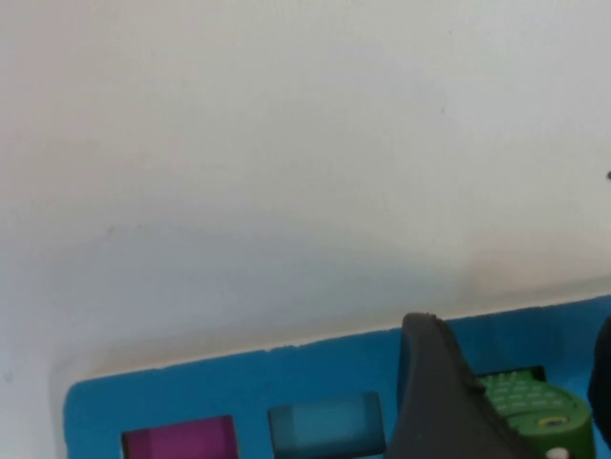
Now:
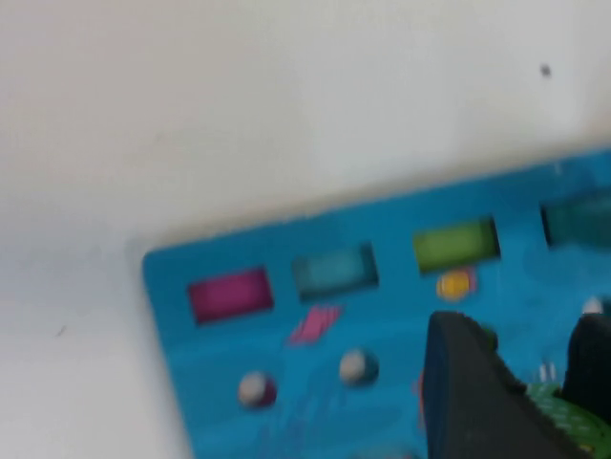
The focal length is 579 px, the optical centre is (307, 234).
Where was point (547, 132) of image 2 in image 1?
[599, 269]
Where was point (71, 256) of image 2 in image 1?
out of view
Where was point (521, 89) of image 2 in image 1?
[568, 212]
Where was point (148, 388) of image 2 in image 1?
out of view
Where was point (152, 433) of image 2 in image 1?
out of view
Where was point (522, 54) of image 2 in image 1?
[571, 169]
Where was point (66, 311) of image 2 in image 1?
out of view
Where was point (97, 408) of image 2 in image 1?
out of view
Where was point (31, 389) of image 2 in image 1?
out of view
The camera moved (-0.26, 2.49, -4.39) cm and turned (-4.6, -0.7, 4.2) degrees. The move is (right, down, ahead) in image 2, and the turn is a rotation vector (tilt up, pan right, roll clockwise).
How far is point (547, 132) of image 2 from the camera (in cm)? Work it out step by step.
In image 1: (599, 269)
Lens distortion: small
With the camera's turn undone = (599, 269) rotated by (4.6, 0.7, -4.2) degrees = (608, 201)
Disparity in y = 201 - 132 = 69 px
Pixels from centre = 201 - 234 = -33 px
Depth = (focal length · move down - pixels from centre · move ahead) / disparity = (579 · 2.49 - (-33) · (-4.39)) / 69 = (1441.71 - 144.87) / 69 = 1296.84 / 69 = 18.8 cm
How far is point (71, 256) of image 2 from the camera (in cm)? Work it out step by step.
In image 1: out of view, so can't triangulate
Depth by eye ≈ 20.2 cm
